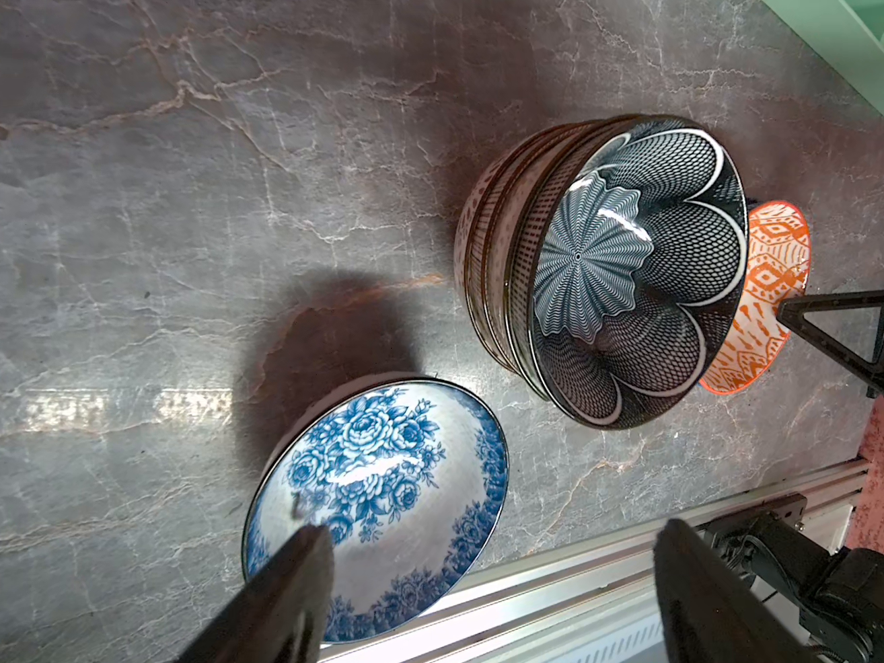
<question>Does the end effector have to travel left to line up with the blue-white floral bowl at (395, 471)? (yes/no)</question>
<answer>Yes.</answer>
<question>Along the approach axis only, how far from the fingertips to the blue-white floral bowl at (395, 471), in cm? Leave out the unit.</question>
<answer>11.5</answer>
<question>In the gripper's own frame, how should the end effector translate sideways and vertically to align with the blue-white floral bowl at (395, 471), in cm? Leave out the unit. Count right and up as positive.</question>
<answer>-5.1, -10.6</answer>
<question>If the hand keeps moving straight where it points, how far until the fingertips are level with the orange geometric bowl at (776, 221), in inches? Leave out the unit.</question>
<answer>8.2</answer>
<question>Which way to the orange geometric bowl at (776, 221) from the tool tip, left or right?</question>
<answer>right</answer>
